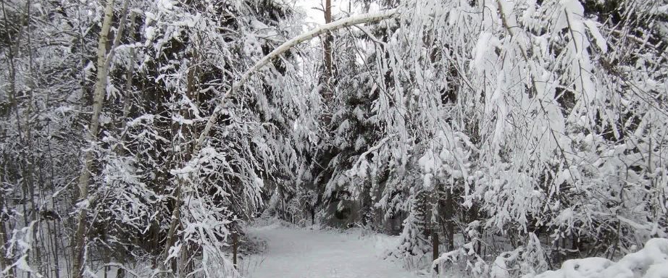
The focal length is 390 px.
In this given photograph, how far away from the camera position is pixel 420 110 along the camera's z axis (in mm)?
2941

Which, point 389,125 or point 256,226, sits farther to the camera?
point 256,226

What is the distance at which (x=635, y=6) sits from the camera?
2781 mm

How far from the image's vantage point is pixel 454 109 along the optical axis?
118 inches

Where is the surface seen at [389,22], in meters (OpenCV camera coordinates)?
(0.44, -0.92, 3.05)

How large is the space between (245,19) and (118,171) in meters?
2.85

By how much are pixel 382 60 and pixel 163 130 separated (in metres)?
3.69

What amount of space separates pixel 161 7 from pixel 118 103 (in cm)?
215

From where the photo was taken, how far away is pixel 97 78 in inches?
205

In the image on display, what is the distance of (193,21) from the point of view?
4779mm

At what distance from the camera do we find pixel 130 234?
6.69 metres

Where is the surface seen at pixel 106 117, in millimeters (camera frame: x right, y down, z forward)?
(-3299, -311, 5679)

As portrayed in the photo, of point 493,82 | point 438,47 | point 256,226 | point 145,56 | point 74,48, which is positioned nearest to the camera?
point 493,82

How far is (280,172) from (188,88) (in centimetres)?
457

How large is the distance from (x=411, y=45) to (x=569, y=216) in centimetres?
304

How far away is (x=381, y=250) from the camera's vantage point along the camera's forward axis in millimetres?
10709

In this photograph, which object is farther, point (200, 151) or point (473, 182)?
point (473, 182)

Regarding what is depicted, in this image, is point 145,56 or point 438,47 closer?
point 438,47

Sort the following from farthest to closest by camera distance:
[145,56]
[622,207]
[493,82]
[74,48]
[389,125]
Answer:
[74,48] > [145,56] > [622,207] > [389,125] > [493,82]

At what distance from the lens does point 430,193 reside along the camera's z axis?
22.6 feet

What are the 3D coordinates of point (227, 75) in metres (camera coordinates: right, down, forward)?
(-1.73, -1.04, 6.36)

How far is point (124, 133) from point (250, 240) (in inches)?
247

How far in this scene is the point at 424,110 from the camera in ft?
9.09
